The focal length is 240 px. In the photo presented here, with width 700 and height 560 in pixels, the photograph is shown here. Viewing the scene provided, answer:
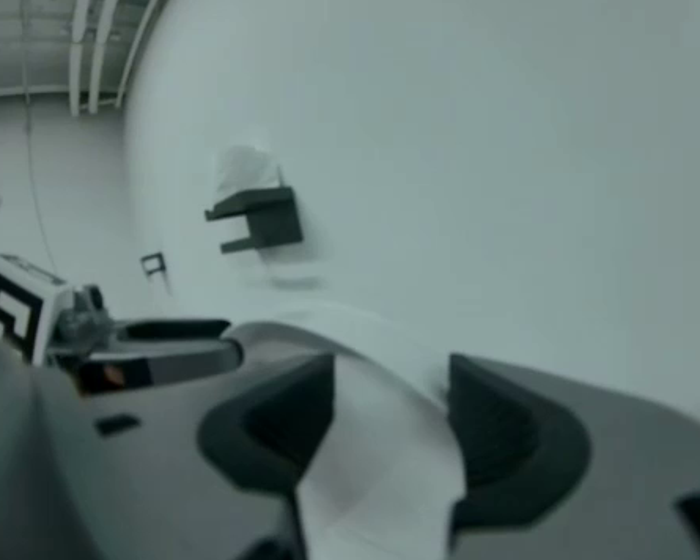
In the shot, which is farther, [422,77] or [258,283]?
[258,283]

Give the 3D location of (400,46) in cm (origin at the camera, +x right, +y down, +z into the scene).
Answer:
(5.4, -29.1, 20.5)

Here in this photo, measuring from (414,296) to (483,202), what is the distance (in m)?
0.155

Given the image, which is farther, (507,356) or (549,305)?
(507,356)

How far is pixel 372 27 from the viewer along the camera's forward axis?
0.697 ft

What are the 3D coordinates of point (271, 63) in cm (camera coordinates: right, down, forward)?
(-16.5, -39.3, 32.9)

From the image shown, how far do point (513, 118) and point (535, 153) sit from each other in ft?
0.146

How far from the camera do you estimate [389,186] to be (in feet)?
0.936

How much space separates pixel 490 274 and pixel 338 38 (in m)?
0.400

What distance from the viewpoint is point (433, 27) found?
0.174m

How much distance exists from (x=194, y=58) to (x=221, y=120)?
1.154ft

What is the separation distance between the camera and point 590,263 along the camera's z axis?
0.176 m

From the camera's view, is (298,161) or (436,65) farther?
(298,161)

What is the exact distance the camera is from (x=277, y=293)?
0.514 meters

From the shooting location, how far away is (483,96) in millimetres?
181

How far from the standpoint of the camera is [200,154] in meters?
0.568

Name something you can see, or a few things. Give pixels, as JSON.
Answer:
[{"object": "lid", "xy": [367, 493]}]

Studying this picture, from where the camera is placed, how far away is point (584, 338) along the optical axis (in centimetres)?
20.2
